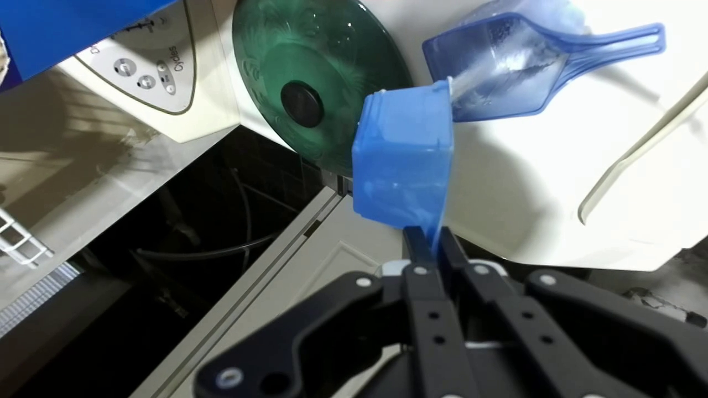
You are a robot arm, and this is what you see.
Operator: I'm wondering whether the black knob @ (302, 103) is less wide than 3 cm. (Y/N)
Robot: N
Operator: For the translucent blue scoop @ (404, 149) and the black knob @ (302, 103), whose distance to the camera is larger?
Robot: The black knob
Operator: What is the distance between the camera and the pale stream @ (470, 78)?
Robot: 26.6 cm
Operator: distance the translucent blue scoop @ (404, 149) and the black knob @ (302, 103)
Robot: 29.2 cm
